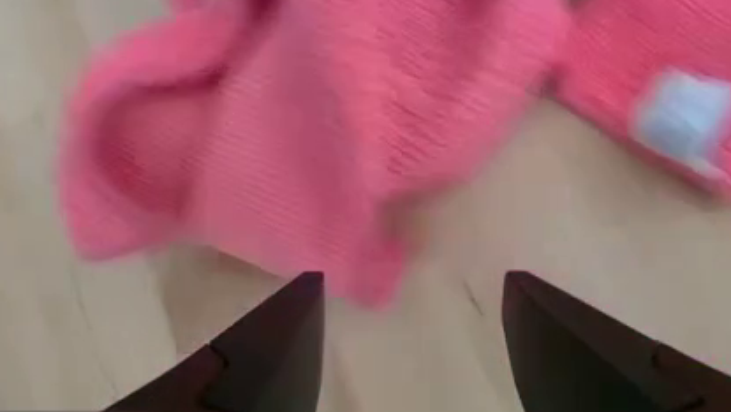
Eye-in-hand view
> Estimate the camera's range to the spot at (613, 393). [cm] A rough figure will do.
7 cm
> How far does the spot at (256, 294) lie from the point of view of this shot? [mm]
190 mm
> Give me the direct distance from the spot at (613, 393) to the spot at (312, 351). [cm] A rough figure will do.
4 cm
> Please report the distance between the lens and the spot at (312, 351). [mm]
88 mm
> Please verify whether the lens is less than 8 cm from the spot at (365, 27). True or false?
false
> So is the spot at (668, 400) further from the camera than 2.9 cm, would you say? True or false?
true
